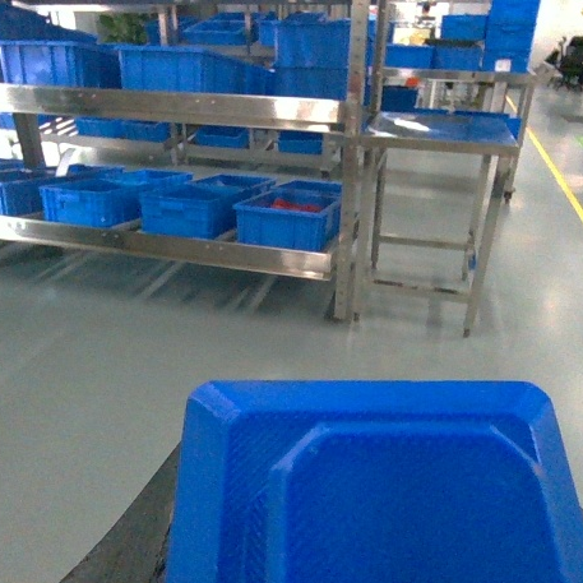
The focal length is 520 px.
what is distance of the large bright-blue plastic bin at [154, 69] to the camera
Roughly is fine.
Answer:
6 ft
